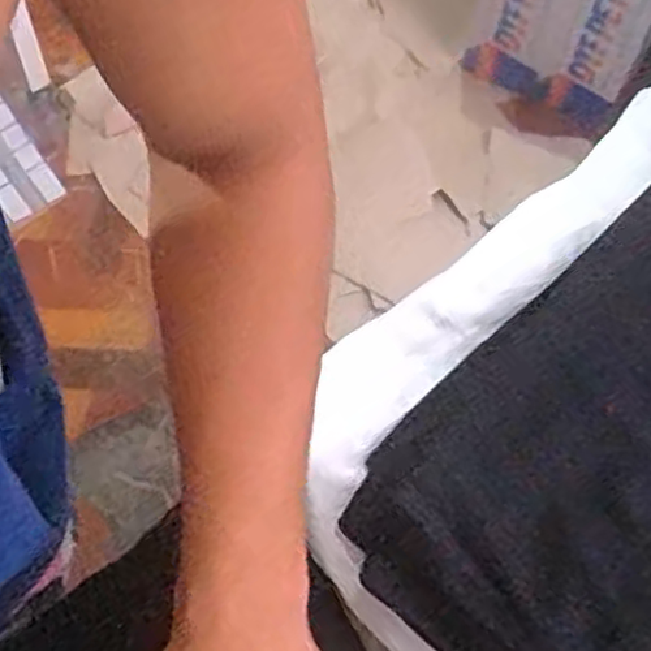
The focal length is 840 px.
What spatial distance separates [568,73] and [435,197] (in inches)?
15.49

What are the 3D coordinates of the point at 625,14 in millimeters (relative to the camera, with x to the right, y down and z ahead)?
(567, -584, 1559)

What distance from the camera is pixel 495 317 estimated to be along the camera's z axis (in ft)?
1.684

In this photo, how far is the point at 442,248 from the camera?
1.576m

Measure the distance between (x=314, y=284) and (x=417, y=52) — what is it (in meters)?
1.603

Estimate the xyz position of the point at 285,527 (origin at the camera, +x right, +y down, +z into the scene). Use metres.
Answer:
(-0.018, 0.086, 0.381)

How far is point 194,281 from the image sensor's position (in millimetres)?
365

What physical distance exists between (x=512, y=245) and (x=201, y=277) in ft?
0.834

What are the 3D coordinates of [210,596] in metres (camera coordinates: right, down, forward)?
(-0.048, 0.111, 0.368)

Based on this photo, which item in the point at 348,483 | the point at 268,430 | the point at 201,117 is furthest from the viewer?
the point at 348,483

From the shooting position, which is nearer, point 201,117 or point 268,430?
point 201,117

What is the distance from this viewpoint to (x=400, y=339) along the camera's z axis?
1.688ft

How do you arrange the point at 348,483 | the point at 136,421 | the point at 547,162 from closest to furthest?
the point at 348,483 → the point at 136,421 → the point at 547,162

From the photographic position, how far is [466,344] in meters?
0.504

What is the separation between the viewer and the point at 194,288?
1.197 ft

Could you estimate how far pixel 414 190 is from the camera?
5.341ft

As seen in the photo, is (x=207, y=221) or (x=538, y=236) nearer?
(x=207, y=221)

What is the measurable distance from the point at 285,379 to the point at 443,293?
0.590 ft

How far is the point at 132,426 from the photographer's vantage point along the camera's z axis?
1.351 metres

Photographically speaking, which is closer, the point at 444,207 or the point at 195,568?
the point at 195,568

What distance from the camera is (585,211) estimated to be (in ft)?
1.816

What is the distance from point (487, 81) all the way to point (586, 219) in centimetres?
138.1

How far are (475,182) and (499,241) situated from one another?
3.770ft
